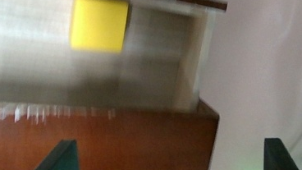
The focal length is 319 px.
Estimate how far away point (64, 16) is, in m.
0.34
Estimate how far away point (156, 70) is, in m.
0.38
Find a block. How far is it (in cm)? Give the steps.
Pixel: (100, 24)
Opposite edges: (70, 20), (126, 27)
Apparent size = √((126 − 70)² + (27 − 20)²) = 56 px
Physical size ≈ 5.5 cm
Depth = focal length × physical size ÷ apparent size = 319 × 5.5 ÷ 56 = 31.3 cm
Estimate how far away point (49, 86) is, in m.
0.34
